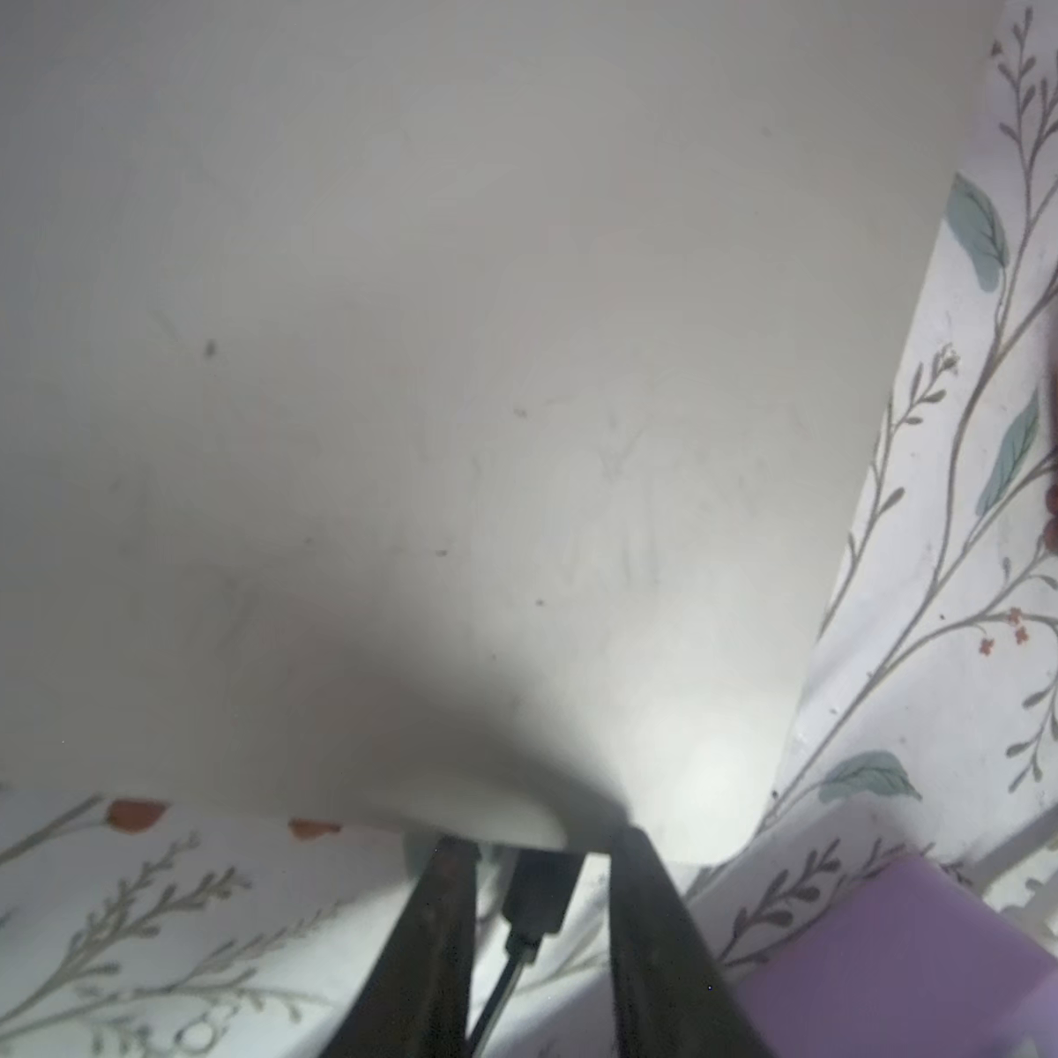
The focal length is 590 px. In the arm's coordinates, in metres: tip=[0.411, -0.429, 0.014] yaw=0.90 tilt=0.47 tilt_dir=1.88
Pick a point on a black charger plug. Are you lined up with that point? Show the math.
Black charger plug: at (541, 893)
Going straight down, the gripper lands at: (559, 859)
Error right in the picture ≈ -0.003 m
Error up in the picture ≈ -0.004 m
Picture right, in the arm's axes = (cos(yaw), sin(yaw)) = (cos(0.90), sin(0.90)) = (0.622, 0.783)
Picture up, in the arm's axes = (-sin(yaw), cos(yaw)) = (-0.783, 0.622)
Move = error right × picture right + error up × picture up = -0.003 × (0.622, 0.783) + (-0.004) × (-0.783, 0.622) = (0.001, -0.005) m
Goal = tip + move = (0.411, -0.429) + (0.001, -0.005) = (0.412, -0.434) m
Length of the move = √(0.001² + (-0.005)²) = 0.005 m
Lined up (within 0.02 m)? 0.005 < 0.02, so yes
